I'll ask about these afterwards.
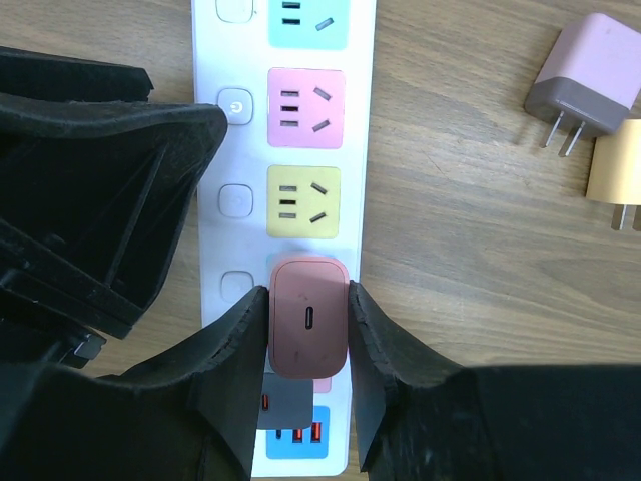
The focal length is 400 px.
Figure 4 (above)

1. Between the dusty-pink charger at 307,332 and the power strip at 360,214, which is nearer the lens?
The dusty-pink charger
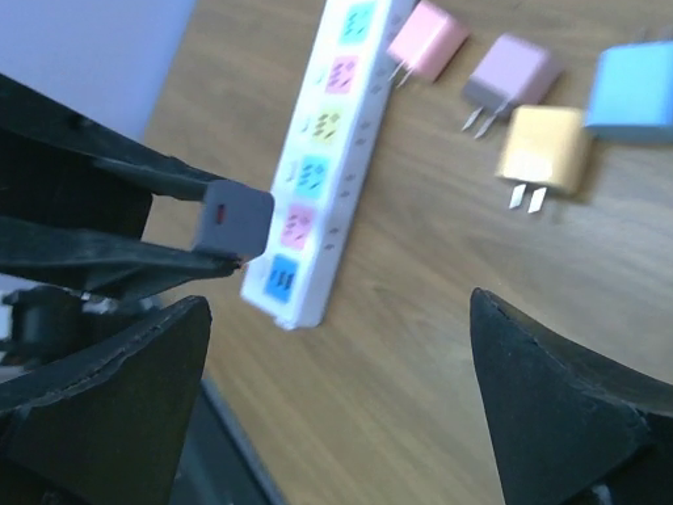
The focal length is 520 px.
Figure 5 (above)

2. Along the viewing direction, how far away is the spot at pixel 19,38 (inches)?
26.3 in
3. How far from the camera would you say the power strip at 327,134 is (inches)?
16.0 in
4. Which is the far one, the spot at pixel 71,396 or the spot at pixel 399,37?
The spot at pixel 399,37
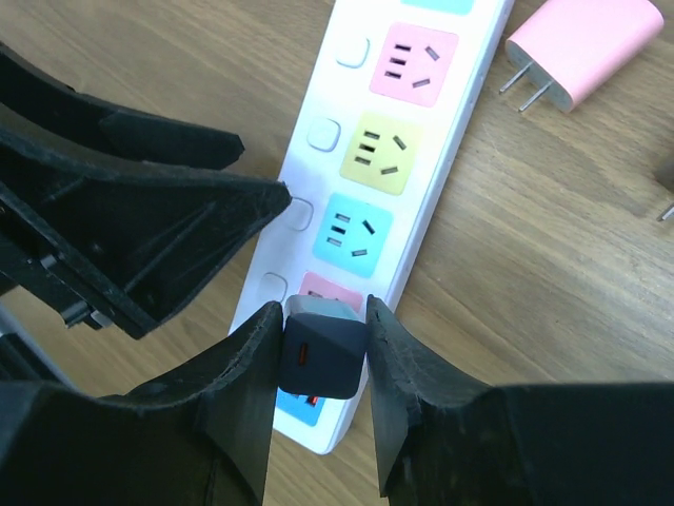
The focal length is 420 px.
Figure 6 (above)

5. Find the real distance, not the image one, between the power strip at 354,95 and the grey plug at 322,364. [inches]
5.2 in
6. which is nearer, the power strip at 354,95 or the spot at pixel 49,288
The spot at pixel 49,288
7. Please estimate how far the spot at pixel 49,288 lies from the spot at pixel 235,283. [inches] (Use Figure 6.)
4.7 in
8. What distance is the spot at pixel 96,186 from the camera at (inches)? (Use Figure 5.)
10.3 in
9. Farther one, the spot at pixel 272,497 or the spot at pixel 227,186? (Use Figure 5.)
The spot at pixel 272,497
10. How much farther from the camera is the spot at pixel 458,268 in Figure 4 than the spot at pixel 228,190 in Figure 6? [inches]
2.6 in
